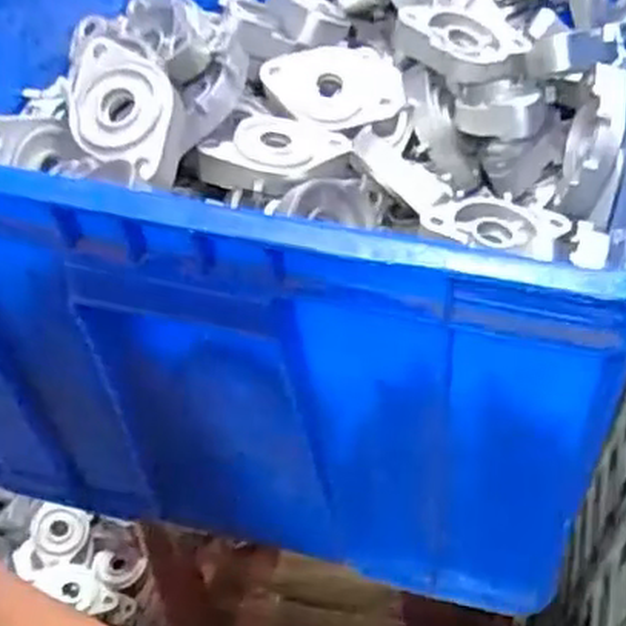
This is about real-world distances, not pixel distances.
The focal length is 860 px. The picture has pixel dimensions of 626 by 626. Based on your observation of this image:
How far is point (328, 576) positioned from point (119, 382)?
0.657m

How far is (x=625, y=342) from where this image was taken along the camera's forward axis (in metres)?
0.324

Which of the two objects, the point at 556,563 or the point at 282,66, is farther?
the point at 282,66

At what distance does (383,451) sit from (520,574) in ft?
0.399

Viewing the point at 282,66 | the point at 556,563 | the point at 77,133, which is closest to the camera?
the point at 556,563

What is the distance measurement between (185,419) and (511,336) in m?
0.210

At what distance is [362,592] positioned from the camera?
3.357 ft

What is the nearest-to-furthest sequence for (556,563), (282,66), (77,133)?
(556,563) < (77,133) < (282,66)

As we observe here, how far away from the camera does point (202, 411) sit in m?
0.468

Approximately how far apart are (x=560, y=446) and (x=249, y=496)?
0.212 meters

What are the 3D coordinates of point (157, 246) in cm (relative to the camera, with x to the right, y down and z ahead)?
(-6.6, -2.7, 38.2)

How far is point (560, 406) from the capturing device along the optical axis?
37.2 centimetres

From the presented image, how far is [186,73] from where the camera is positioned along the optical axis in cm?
59.1

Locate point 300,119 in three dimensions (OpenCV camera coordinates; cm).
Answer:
(-0.7, -13.6, 62.6)

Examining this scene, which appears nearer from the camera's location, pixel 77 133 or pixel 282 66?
pixel 77 133

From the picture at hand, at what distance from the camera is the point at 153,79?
1.732 ft

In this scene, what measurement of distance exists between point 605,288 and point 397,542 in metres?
0.252

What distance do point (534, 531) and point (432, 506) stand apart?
57 millimetres

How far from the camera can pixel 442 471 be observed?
44.1 cm

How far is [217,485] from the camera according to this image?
52.8 cm

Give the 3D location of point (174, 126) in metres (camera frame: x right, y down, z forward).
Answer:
(-0.083, -0.113, 0.551)

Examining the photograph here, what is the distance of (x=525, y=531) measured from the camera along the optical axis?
1.479 feet
